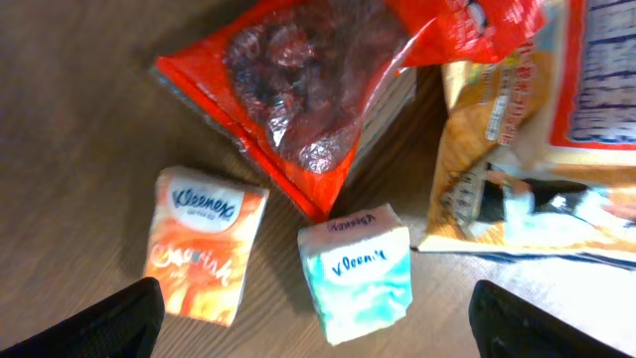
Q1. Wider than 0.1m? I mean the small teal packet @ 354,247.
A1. No.

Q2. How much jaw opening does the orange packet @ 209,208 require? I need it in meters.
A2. 0.051m.

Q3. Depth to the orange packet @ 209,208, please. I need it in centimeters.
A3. 15.7cm.

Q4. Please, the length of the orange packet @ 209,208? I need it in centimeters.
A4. 7.5cm.

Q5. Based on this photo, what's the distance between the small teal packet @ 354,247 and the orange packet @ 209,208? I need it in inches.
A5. 2.9in.

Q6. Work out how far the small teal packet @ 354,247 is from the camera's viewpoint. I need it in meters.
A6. 0.158m.

